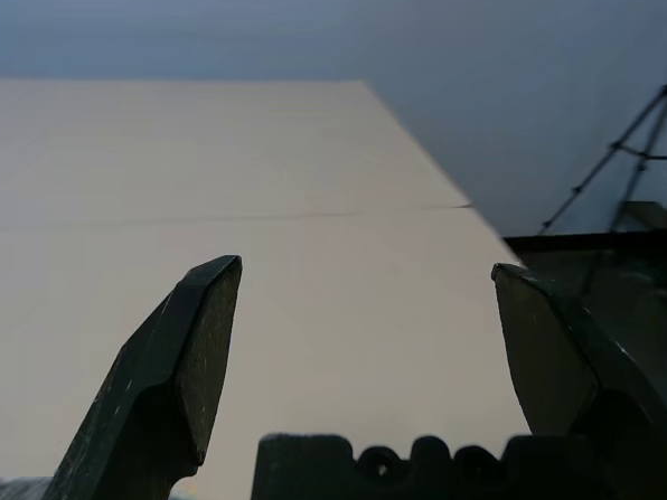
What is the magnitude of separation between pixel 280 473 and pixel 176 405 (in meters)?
0.027

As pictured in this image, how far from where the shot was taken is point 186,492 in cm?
22.3

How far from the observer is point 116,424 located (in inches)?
2.62

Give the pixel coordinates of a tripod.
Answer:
[635,178]

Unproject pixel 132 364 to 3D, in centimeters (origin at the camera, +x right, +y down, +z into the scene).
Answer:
(-3.5, 2.0, 7.7)

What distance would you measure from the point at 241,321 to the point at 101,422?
0.268 meters

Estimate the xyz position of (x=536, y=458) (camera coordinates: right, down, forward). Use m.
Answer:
(0.029, 0.030, 0.063)

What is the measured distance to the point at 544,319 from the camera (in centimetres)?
9.7

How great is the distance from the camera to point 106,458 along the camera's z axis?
62 mm

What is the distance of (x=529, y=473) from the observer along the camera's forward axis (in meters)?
0.061

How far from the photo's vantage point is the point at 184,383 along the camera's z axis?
79mm

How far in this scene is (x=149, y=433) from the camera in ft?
0.243

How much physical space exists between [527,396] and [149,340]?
3.27 inches

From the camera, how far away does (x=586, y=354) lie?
8.2 cm
